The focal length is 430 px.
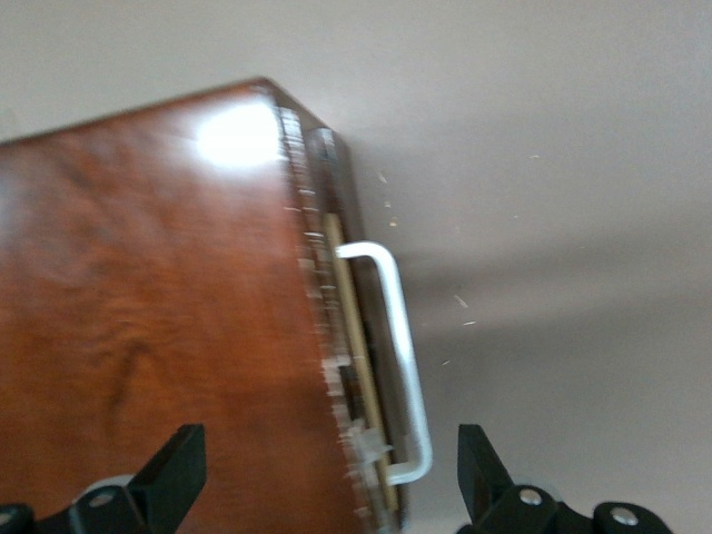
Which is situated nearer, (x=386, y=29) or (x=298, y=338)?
(x=298, y=338)

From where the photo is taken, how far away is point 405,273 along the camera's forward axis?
41.7 centimetres

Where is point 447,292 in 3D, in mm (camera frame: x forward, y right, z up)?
(417, 85, -20)

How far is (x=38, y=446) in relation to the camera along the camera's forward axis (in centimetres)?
24.7

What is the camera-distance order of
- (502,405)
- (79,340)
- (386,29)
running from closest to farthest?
(79,340) < (386,29) < (502,405)

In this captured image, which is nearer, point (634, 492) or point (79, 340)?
point (79, 340)

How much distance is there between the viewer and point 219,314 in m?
0.223

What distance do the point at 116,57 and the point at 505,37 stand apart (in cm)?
35.9

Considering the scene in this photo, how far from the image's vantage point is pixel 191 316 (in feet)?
0.735

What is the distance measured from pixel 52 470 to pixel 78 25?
38.9 cm

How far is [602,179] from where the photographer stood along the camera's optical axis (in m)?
0.385

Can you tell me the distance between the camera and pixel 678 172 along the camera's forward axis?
379mm

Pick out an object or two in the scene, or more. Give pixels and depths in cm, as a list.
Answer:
- handle [404, 346]: 27.4 cm
- box [146, 313]: 22.6 cm

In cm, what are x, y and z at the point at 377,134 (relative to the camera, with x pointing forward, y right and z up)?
(39.5, 1.7, 12.6)

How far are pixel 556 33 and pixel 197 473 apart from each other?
417mm

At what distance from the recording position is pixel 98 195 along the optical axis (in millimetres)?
216

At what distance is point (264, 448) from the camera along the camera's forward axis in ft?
0.773

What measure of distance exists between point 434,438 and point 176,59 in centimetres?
45.1
